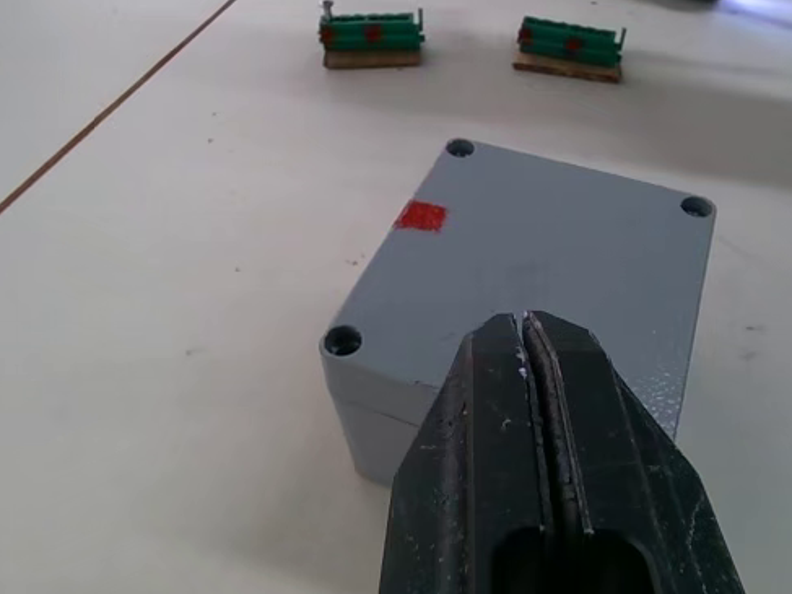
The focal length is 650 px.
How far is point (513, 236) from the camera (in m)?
0.151
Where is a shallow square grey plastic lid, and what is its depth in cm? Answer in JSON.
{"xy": [597, 249], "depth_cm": 14.9}
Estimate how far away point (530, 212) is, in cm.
15.6
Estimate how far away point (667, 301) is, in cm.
13.7
